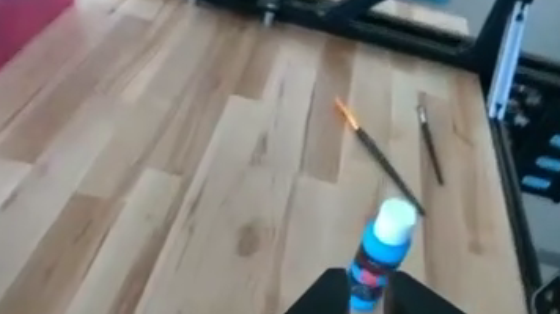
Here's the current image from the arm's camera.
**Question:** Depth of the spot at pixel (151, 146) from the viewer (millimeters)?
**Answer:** Around 499 millimeters.

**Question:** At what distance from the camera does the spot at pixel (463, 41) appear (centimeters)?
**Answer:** Approximately 75.6 centimeters.

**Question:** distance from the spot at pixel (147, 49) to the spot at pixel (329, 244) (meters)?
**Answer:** That's roughly 0.337 meters.

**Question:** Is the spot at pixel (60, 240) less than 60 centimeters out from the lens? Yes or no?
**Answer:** yes

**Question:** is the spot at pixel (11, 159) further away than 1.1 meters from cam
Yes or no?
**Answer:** no

